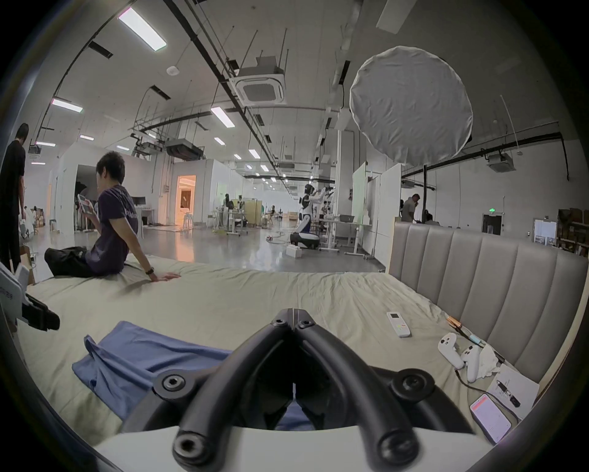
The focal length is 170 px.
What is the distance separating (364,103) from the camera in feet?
2.900

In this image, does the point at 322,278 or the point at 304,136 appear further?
the point at 304,136

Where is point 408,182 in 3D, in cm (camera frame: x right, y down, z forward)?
(570.0, -266.7, 728.6)

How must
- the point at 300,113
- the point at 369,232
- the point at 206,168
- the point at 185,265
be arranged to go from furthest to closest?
the point at 206,168 > the point at 300,113 > the point at 369,232 > the point at 185,265

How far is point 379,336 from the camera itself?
1.446ft

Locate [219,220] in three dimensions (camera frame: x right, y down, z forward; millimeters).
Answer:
(-2905, -598, 6322)

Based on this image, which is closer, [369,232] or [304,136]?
[369,232]

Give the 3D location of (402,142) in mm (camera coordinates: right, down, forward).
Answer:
(728, -636, 927)

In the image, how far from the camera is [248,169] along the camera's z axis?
23.667 feet

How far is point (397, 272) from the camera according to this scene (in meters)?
0.926

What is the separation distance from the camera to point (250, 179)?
6984 millimetres

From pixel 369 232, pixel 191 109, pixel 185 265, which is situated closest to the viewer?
pixel 185 265

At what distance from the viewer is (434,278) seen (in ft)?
1.982

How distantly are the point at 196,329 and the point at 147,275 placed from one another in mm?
539

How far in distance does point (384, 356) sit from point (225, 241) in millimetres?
4490

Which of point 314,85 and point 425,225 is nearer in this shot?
point 425,225

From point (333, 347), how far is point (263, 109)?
7.463 meters

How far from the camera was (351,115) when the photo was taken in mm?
3525

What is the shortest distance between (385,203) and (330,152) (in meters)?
4.746

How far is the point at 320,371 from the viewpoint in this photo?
0.062 meters

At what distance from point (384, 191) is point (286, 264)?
2279 millimetres

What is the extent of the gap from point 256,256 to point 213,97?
16.508 ft

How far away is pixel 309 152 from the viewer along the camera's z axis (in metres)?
7.234
